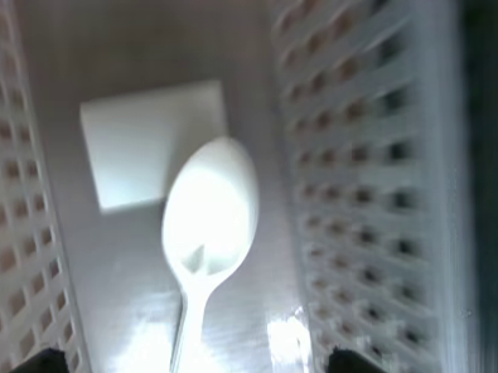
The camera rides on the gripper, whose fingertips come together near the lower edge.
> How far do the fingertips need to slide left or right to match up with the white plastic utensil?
9 millimetres to the right
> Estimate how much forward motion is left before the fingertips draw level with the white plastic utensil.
approximately 93 millimetres
